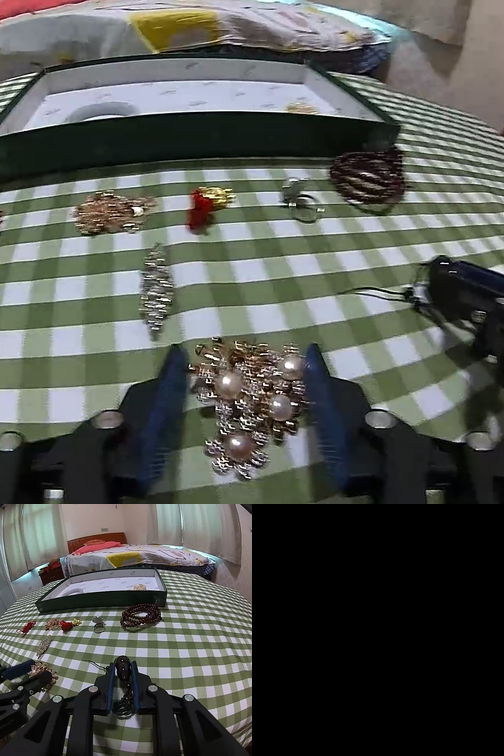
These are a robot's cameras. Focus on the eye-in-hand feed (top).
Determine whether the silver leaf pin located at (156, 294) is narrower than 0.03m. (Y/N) Y.
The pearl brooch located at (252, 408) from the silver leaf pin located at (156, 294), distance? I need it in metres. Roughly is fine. 0.06
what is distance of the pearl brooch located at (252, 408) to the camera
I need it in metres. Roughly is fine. 0.11
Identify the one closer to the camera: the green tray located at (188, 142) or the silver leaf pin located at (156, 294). silver leaf pin
